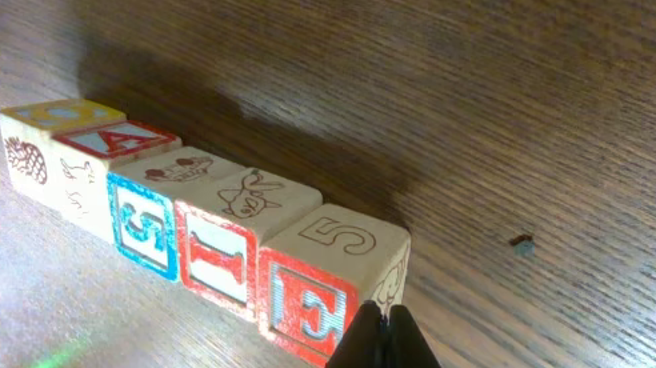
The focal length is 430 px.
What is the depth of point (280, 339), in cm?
11.4
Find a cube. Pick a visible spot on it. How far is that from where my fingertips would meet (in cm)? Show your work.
Where the fingertips would meet: at (380, 325), depth ≈ 9.5 cm
Cube: at (334, 263), depth ≈ 10.6 cm
Ahead = object depth - fingertip depth = 10.6 - 9.5 = 1.1 cm
Right of the fingertips ≈ -1.1 cm
Down from the fingertips ≈ -1.1 cm
Total distance = √(ahead² + right² + down²) = √(1.1² + (-1.1)² + (-1.1)²) = 1.9 cm
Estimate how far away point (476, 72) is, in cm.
10.2
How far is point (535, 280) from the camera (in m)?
0.111
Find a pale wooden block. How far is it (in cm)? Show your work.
Location: (31, 122)
Opposite edges: (12, 180), (75, 98)
Apparent span = √((75 - 12)² + (180 - 98)²) = 103 px
Physical span ≈ 3.7 cm
Depth = focal length · physical span / apparent span = 430 · 3.7 / 103 = 15.4 cm
